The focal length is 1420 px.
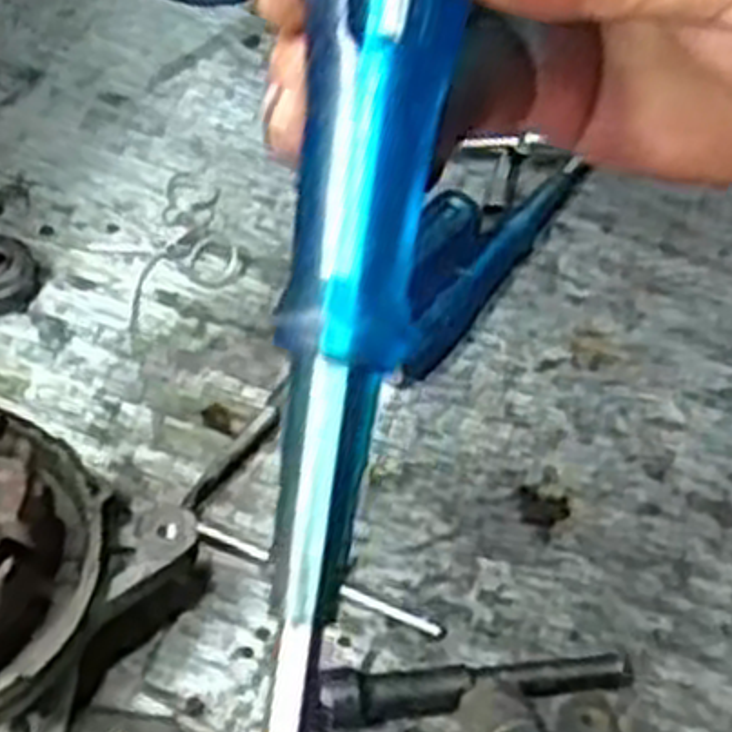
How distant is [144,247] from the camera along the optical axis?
0.682 metres

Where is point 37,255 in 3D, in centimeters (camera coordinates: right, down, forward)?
(-15.7, -5.3, 67.9)

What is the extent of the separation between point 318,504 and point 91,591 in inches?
12.51

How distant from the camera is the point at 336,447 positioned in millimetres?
216

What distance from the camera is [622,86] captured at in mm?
270

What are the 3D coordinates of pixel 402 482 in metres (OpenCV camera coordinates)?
(0.016, 0.050, 0.619)

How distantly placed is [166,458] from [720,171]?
0.385 metres

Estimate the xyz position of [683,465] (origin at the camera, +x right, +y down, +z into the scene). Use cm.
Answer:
(13.9, 4.3, 62.7)

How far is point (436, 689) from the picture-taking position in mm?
558

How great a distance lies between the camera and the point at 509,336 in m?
0.662

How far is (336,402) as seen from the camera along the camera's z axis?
216 mm

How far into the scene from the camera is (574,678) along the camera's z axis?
0.568 metres

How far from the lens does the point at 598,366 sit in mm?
656

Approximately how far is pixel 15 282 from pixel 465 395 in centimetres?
21.5

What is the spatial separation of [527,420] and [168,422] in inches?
6.29

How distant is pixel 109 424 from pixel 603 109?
1.303ft

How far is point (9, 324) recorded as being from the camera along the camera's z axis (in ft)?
2.157
